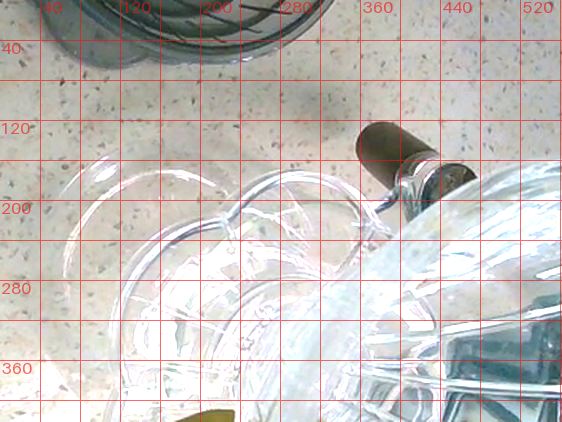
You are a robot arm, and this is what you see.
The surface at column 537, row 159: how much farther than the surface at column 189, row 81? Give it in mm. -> 105
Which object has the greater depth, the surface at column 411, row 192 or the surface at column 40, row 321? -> surface at column 40, row 321
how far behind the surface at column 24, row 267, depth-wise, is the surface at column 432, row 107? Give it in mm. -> 90
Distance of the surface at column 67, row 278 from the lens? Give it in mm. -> 236
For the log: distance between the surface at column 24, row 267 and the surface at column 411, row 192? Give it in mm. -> 144
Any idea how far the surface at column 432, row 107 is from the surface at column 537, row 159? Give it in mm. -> 83
